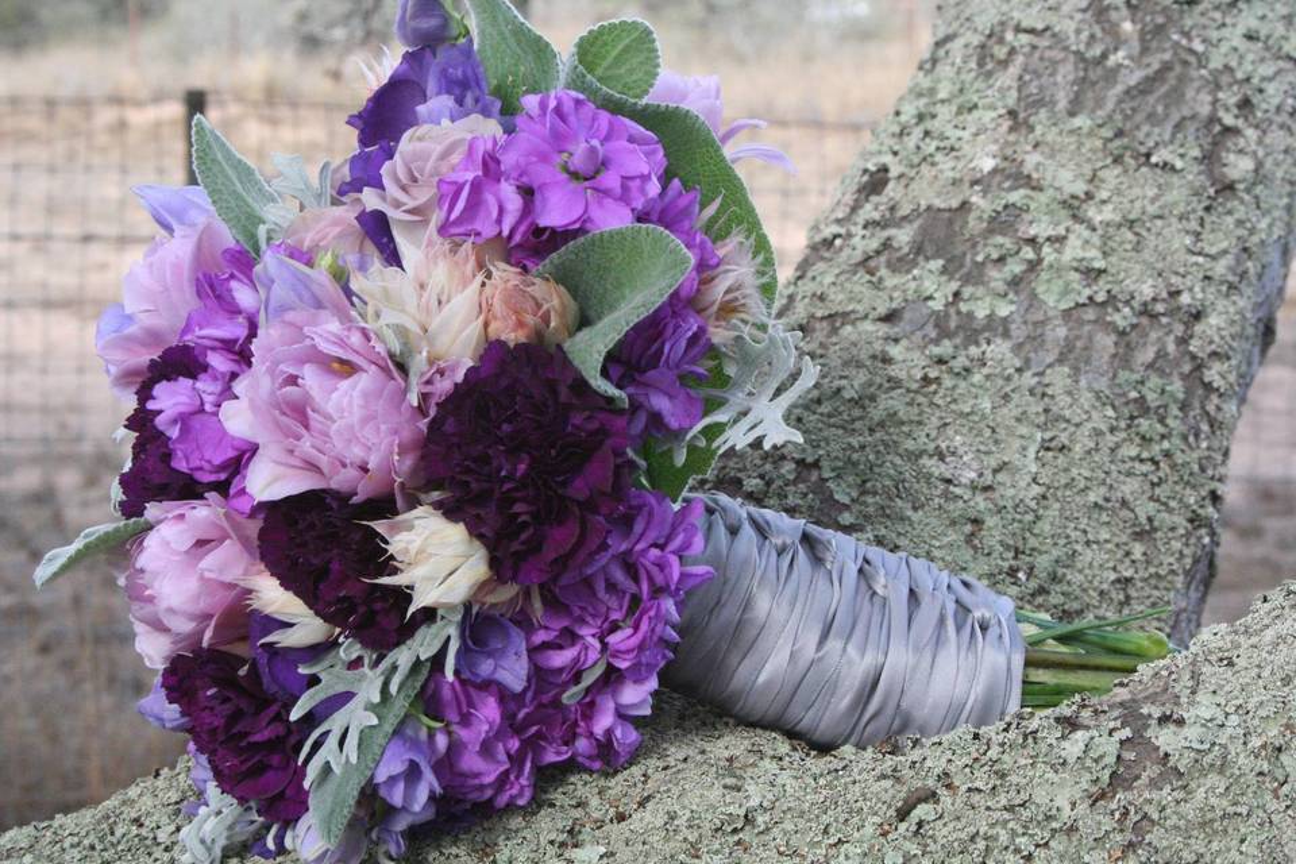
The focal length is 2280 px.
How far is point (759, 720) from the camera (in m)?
0.776
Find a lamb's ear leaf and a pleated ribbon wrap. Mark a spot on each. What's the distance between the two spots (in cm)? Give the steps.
Lamb's ear leaf: at (682, 157), depth ≈ 75.3 cm
Pleated ribbon wrap: at (840, 635), depth ≈ 77.1 cm
Offset across the image ≈ 16.8 cm
Depth offset = 77.1 − 75.3 = 1.8 cm
Straight-line distance = √(offset across the image² + depth offset²) = √(16.8² + 1.8²) = 16.9 cm
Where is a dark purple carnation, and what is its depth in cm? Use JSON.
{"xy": [528, 461], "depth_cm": 69.3}
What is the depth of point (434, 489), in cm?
71.3
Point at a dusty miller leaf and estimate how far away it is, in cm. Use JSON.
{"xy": [363, 716], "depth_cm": 69.6}
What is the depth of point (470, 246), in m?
0.713
